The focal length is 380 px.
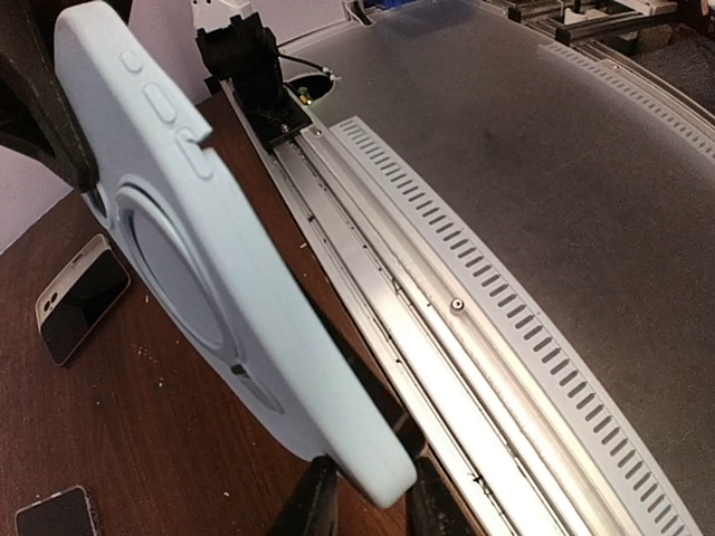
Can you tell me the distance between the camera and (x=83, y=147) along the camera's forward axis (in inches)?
3.13

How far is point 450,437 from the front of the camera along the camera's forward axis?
24.1 cm

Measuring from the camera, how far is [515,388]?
0.815 ft

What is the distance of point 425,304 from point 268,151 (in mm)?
285

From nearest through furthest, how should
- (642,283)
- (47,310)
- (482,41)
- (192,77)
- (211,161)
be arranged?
(211,161) < (642,283) < (47,310) < (482,41) < (192,77)

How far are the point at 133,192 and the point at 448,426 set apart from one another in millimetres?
238

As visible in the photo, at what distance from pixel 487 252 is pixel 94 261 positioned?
46.1 centimetres

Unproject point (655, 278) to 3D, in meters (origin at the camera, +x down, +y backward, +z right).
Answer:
(-0.001, -0.262, 0.250)

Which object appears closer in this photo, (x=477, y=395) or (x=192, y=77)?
(x=477, y=395)

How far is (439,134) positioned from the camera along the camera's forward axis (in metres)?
0.393

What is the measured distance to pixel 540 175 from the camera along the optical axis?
33.9 centimetres

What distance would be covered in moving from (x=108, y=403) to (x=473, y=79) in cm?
57.6

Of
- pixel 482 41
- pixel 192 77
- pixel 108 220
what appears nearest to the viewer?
pixel 108 220

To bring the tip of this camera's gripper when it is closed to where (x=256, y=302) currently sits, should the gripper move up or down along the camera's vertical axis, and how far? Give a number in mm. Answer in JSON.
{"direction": "up", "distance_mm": 49}

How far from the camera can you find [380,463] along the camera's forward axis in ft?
0.235

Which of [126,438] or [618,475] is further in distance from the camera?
[126,438]

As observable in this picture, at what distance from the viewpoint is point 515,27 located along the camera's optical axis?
0.514 m

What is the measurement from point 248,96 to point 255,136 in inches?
2.27

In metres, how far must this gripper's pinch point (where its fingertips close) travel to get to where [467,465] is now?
0.169

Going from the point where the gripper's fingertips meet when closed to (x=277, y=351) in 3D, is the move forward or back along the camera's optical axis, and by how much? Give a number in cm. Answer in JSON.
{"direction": "back", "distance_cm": 2.4}

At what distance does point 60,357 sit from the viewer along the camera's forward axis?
0.335 metres

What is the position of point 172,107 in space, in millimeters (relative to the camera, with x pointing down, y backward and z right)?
(-34, -63, -39)

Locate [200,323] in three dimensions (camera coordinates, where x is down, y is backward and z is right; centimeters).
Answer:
(1.1, -9.2, -4.4)

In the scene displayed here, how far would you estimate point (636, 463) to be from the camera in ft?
0.651

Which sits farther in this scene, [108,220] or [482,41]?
[482,41]

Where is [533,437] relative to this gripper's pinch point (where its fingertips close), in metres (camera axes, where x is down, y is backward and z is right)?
(0.056, -0.135, 0.114)

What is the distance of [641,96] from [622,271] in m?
0.314
